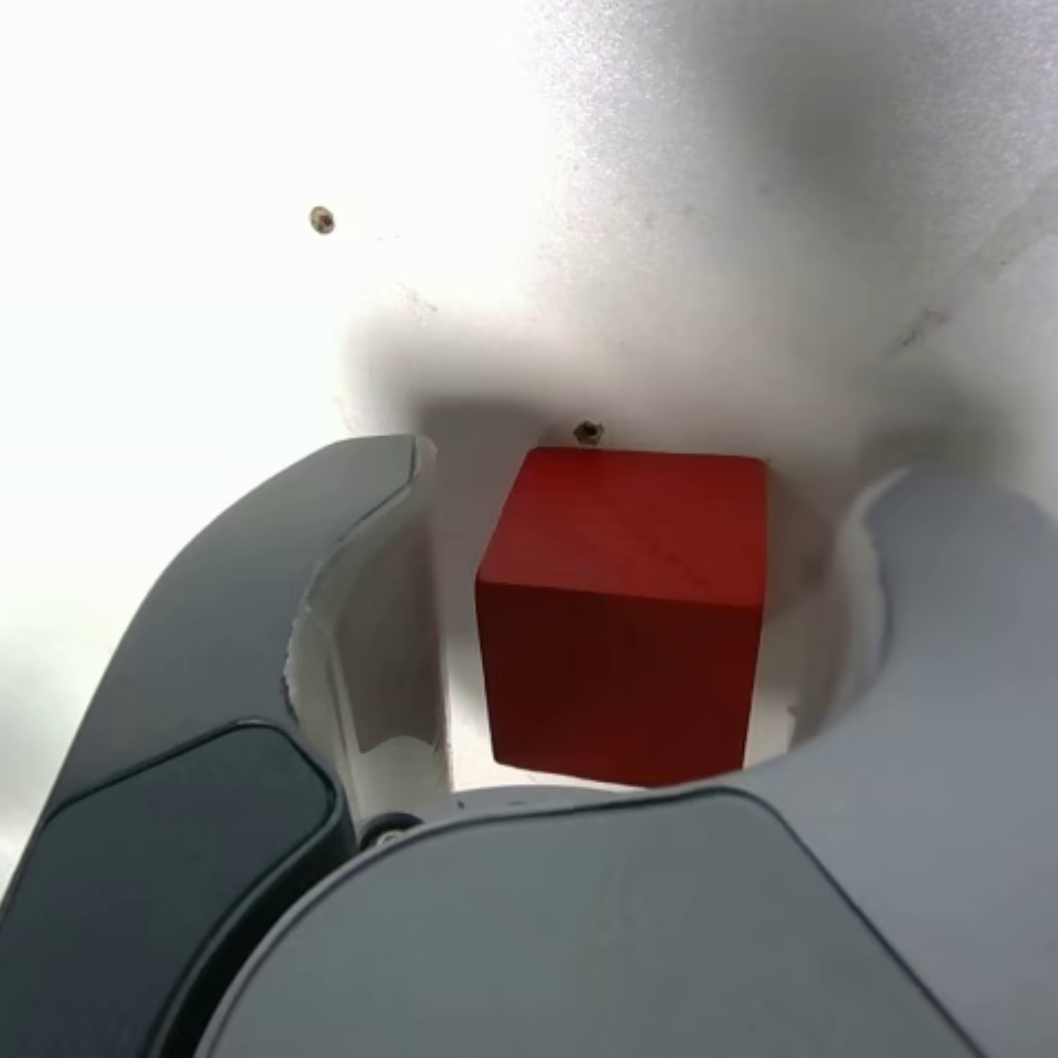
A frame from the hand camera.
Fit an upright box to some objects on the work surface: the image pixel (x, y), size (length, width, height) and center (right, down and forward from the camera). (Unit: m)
red cube: [621, 594], [0.039, 0.037, 0.043], [0.016, 0.012, 0.149] m

